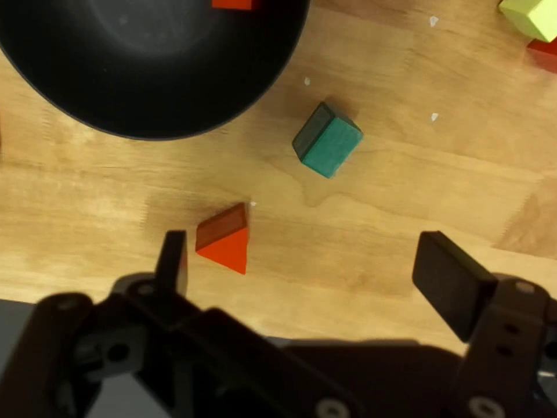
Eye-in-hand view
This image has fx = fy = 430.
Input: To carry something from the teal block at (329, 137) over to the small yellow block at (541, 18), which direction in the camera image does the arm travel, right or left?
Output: right
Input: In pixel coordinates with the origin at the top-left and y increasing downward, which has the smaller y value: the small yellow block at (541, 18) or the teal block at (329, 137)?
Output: the small yellow block
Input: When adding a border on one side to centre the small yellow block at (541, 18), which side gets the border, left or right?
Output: right
